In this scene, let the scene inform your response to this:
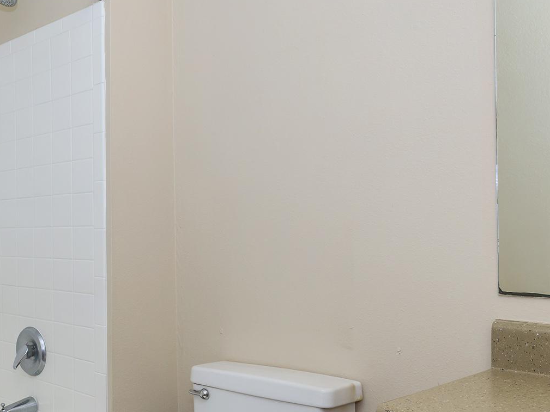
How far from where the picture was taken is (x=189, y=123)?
7.36ft

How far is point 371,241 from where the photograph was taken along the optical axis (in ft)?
6.00

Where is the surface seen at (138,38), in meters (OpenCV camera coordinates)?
(-0.44, -0.54, 2.18)

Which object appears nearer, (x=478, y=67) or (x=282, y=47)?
(x=478, y=67)

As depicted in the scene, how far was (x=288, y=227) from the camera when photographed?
199 cm

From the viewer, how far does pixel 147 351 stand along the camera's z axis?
2.15 metres

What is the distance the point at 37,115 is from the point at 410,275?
1.34 m

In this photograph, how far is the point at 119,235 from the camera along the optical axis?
2.07 m

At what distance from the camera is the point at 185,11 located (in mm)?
2273

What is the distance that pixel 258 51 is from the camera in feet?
6.80

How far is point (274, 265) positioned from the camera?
2017 millimetres

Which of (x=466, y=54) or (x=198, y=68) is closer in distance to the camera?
(x=466, y=54)

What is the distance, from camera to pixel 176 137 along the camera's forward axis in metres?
2.28

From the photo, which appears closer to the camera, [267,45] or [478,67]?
[478,67]

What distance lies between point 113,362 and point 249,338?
1.40 feet

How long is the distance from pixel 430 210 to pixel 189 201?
81 centimetres

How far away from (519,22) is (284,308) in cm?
91

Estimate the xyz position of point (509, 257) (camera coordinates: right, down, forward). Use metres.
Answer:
(0.50, 0.12, 1.63)

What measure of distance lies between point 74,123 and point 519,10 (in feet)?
4.18

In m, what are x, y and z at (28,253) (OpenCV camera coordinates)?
(-0.86, 0.17, 2.28)

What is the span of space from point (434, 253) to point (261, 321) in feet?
1.83
